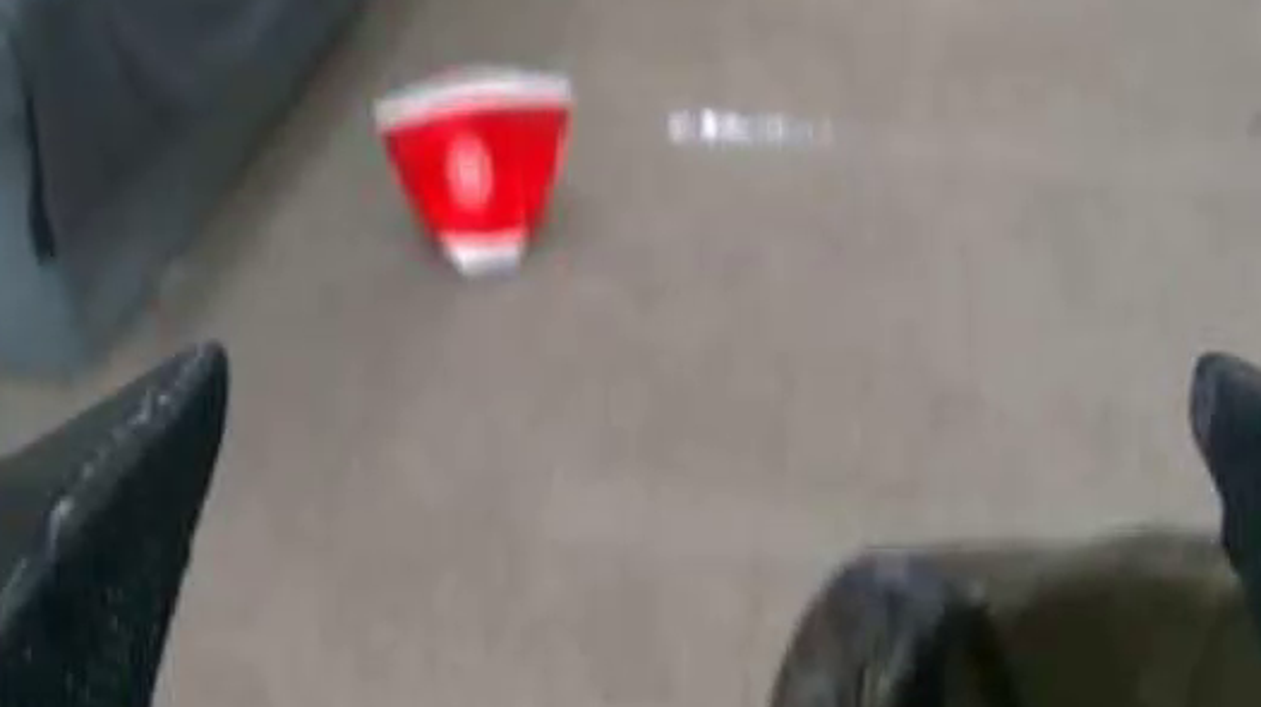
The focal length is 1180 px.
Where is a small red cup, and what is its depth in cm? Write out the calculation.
Position in the image: (478, 133)
Endpoints: (399, 172), (557, 172)
Size in the image = 557 - 399 = 158 px
Real size: about 12.3 cm
Distance from the camera = focal length * real size / size in the image = 1180 * 12.3 / 158 = 91.9 cm
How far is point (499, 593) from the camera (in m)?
0.71
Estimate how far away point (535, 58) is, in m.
1.17
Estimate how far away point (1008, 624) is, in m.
0.34
